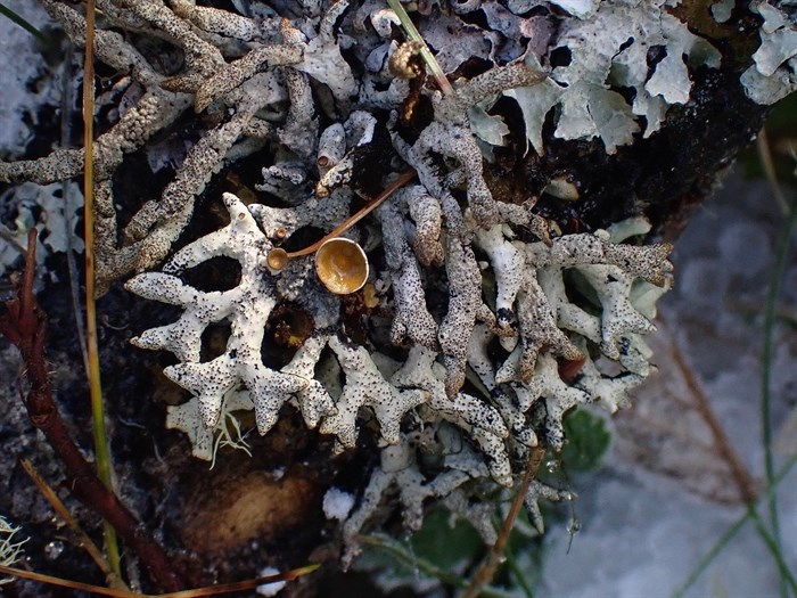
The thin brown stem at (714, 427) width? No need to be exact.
Around 1 mm.
